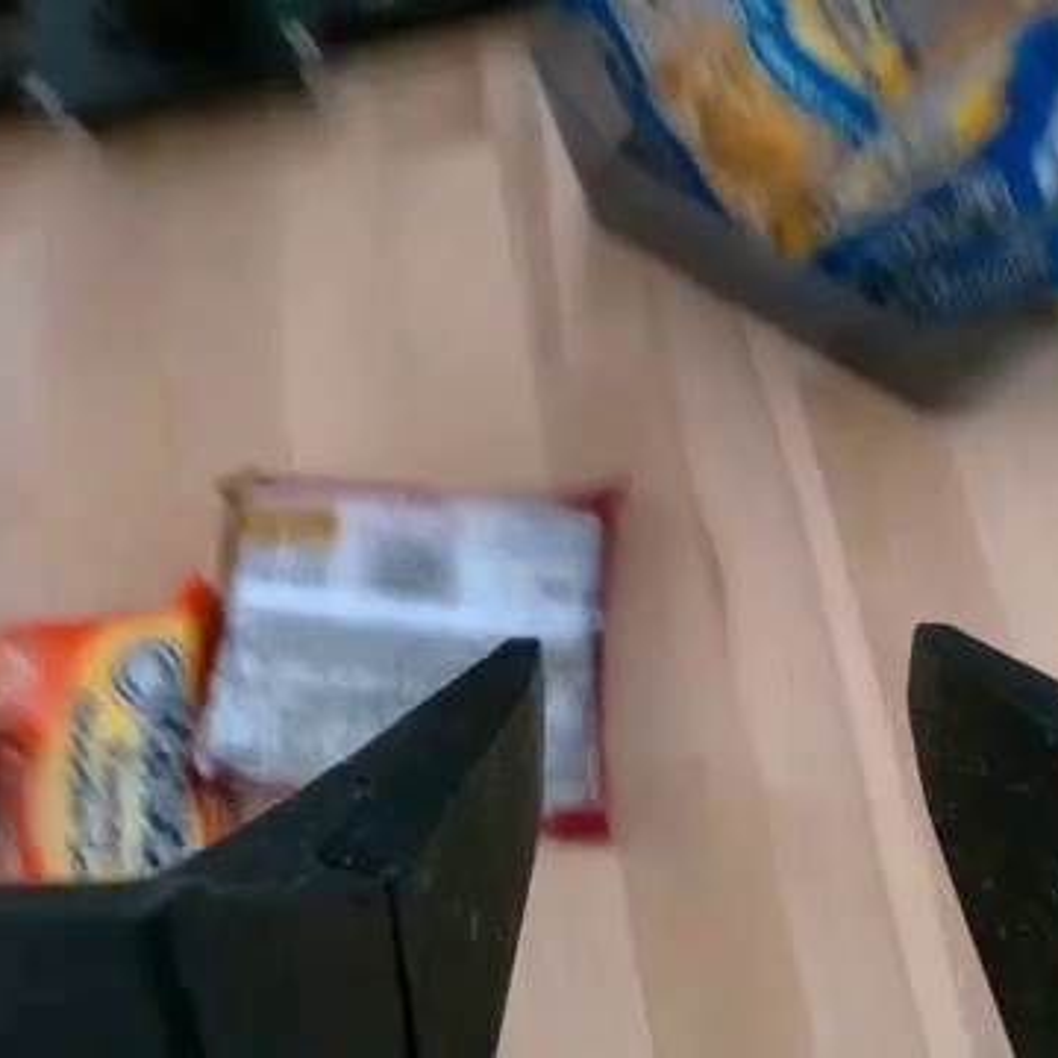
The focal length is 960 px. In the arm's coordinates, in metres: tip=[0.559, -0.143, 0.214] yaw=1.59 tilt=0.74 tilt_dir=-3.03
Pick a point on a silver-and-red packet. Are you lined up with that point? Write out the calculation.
Silver-and-red packet: at (409, 653)
Where the gripper would land if it went straight down: (716, 837)
Offset right in the image ≈ -0.093 m
Offset up in the image ≈ 0.051 m
Image right, in the arm's axes = (cos(yaw), sin(yaw)) = (cos(1.59), sin(1.59)) = (-0.019, 1.000)
Image up, in the arm's axes = (-sin(yaw), cos(yaw)) = (-1.000, -0.019)
Move = offset right × image right + offset up × image up = -0.093 × (-0.019, 1.000) + 0.051 × (-1.000, -0.019) = (-0.049, -0.094) m
New position = tip + move = (0.559, -0.143) + (-0.049, -0.094) = (0.510, -0.237) m
Distance to move = √((-0.049)² + (-0.094)²) = 0.106 m
Lined up (within 0.02 m)? 0.106 ≥ 0.02, so no
